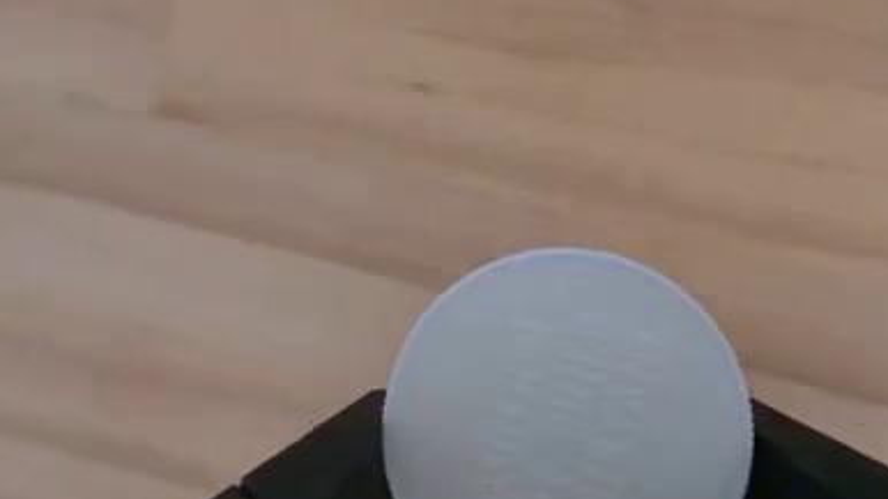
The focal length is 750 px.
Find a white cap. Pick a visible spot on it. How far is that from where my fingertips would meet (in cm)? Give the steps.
Where the fingertips would meet: at (565, 418), depth ≈ 10.9 cm
White cap: at (571, 412), depth ≈ 9.0 cm
Ahead = object depth - fingertip depth = 9.0 - 10.9 = -1.9 cm
Right of the fingertips ≈ -0.1 cm
Down from the fingertips ≈ -0.4 cm
Total distance = √(ahead² + right² + down²) = √((-1.9)² + (-0.1)² + (-0.4)²) = 1.9 cm
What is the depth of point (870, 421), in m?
0.15
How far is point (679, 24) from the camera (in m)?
0.16
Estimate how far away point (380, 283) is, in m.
0.17
